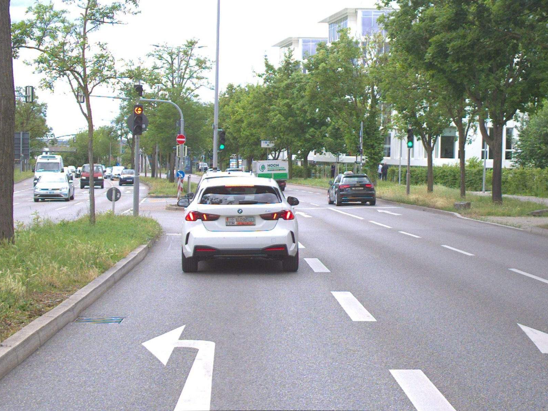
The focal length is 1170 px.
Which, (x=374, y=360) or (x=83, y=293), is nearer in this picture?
(x=374, y=360)

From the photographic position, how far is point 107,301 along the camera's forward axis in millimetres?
13965

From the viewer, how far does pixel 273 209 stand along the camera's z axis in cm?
1746

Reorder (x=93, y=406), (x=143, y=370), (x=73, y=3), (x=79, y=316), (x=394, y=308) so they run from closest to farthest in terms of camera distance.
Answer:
(x=93, y=406), (x=143, y=370), (x=79, y=316), (x=394, y=308), (x=73, y=3)

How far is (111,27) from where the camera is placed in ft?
89.2

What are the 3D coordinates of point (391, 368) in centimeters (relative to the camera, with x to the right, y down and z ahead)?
(93, 127, 922)

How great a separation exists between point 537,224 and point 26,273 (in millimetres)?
21404

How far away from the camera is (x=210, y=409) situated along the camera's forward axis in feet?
25.3

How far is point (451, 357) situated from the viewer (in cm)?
990

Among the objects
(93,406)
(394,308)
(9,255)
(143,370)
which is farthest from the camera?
(9,255)

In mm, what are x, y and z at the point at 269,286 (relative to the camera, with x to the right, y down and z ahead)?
(-66, 1098, 15946)

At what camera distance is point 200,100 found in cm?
7629

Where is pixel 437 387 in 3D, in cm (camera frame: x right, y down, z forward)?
(116, 129, 832)

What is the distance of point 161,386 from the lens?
332 inches

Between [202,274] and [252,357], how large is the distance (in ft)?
26.6

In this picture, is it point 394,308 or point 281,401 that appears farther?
point 394,308

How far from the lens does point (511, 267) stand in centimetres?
1891

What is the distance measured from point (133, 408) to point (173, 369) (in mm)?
1594

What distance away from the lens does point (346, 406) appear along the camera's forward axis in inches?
309

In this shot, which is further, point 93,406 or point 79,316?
point 79,316

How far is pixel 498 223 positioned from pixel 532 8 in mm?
6712

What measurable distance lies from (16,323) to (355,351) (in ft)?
10.2

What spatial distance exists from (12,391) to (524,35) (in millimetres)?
25046
